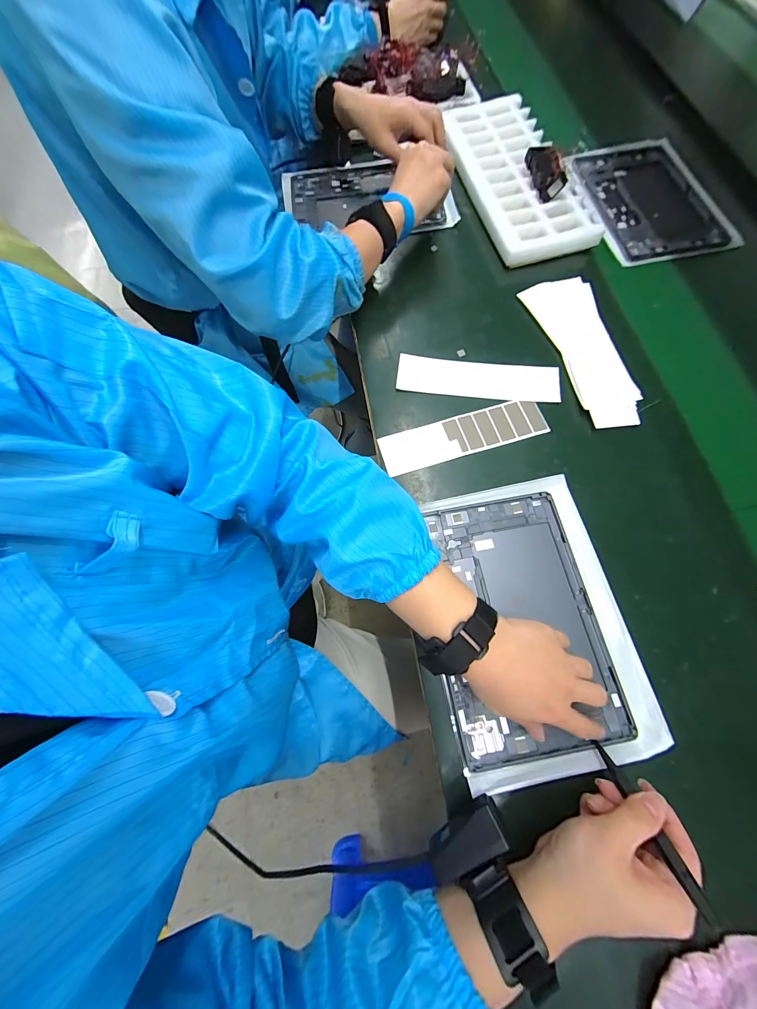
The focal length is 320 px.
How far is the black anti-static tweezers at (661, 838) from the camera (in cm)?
25.7
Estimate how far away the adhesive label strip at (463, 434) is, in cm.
42.2
